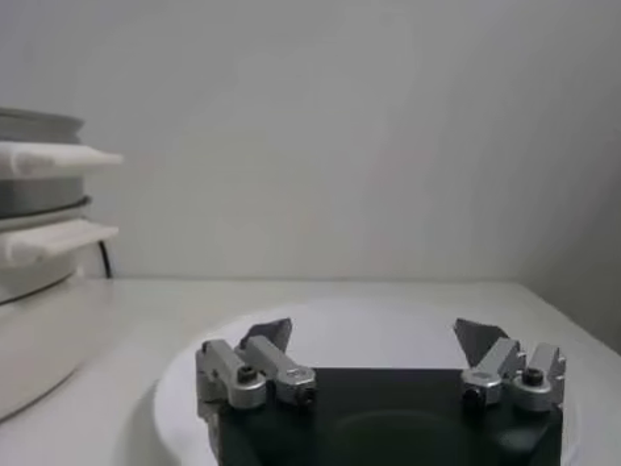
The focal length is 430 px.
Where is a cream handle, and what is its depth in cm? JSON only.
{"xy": [15, 161], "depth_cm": 27.9}
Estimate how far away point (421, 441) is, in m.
0.123
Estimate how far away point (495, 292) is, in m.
0.624
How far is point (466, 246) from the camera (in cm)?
65.9
